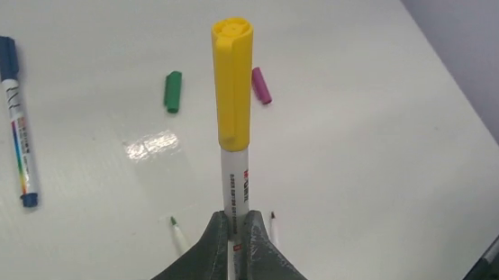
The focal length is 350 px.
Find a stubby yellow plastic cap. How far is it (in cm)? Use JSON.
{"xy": [231, 32], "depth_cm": 9.6}
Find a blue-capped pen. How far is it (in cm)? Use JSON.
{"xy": [4, 43], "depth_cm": 26.9}
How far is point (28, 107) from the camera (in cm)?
26.7
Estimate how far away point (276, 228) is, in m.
0.321
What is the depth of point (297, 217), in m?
0.340
